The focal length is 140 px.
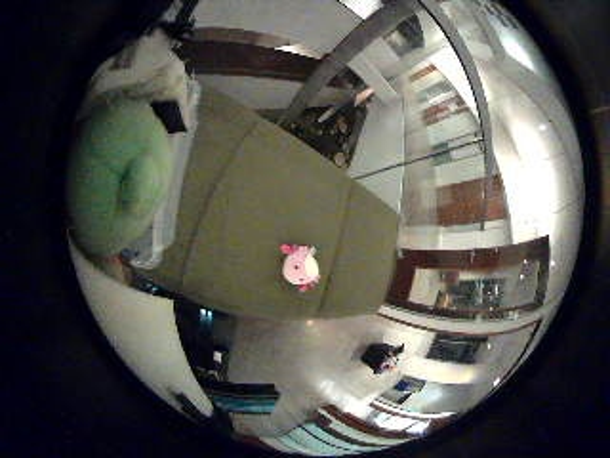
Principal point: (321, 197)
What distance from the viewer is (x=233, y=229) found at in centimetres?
41.4

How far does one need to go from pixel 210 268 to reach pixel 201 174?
0.305 m

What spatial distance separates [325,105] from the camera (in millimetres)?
5207

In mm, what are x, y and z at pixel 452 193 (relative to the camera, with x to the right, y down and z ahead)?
(1957, -8, 1662)

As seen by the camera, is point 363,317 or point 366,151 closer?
point 363,317

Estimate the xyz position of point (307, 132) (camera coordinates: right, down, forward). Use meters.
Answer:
(-0.541, -2.206, 4.845)

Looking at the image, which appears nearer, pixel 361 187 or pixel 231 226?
pixel 231 226

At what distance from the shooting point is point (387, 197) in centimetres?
247.9

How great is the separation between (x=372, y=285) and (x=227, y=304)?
0.787m

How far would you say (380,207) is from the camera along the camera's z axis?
0.909 metres

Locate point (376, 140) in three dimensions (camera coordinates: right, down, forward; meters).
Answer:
(1.511, -1.522, 3.728)

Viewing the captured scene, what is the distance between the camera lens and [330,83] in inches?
170.54

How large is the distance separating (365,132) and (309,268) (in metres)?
4.824

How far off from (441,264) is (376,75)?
521.0 centimetres

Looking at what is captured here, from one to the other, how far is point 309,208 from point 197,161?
18.30 inches

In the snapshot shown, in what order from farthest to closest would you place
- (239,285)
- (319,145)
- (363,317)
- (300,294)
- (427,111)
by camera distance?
(319,145)
(427,111)
(363,317)
(300,294)
(239,285)

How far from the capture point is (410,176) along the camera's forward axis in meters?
2.338

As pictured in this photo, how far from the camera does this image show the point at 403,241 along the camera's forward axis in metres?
1.896

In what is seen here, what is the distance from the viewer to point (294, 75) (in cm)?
383.4

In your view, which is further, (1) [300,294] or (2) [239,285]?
(1) [300,294]

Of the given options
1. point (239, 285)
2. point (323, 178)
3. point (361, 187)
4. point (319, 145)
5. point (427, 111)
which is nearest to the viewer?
point (239, 285)

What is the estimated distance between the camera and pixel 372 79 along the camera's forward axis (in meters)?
3.704

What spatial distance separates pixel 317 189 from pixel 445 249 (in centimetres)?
191.1
